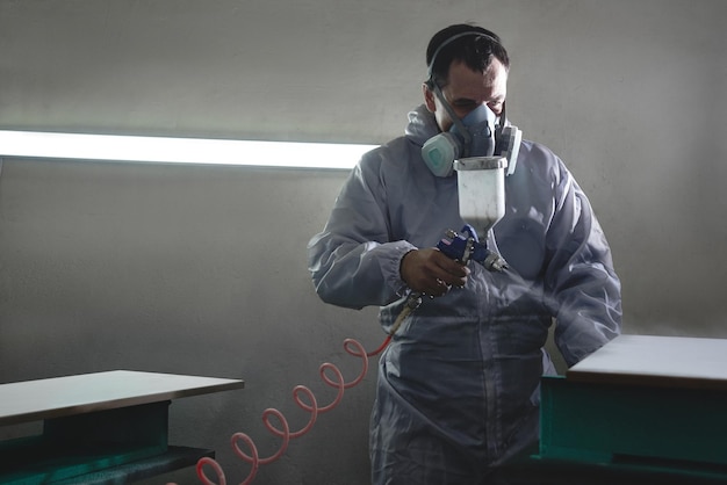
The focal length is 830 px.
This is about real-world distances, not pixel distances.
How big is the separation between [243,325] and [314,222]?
41 centimetres

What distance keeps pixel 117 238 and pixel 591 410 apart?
2.15 m

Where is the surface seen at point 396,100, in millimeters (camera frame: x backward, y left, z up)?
(-2689, -108, 462)

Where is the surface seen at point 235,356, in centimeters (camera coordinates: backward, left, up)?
(-271, 42, -38)

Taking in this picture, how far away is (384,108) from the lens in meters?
2.69

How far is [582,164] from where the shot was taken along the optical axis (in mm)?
2596

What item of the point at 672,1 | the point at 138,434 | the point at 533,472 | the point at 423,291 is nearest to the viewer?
the point at 533,472

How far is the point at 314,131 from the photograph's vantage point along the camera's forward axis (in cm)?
272

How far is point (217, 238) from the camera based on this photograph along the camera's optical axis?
2740 mm

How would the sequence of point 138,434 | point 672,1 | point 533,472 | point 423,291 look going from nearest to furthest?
point 533,472
point 423,291
point 138,434
point 672,1

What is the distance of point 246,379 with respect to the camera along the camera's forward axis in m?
2.70

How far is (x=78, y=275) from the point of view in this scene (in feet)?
9.14

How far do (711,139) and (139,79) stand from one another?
1.86m

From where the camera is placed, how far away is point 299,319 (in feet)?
8.84

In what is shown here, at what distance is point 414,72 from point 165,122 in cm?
85

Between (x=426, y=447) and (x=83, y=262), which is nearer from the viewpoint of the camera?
(x=426, y=447)

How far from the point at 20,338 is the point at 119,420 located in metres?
0.87

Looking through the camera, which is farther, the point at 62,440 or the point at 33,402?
the point at 62,440

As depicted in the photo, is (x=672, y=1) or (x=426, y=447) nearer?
(x=426, y=447)

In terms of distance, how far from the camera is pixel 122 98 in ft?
9.20

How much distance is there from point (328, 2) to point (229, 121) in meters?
0.51

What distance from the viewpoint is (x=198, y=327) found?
8.97 feet

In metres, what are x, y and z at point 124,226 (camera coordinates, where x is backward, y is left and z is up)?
(-2.78, 0.80, 0.05)
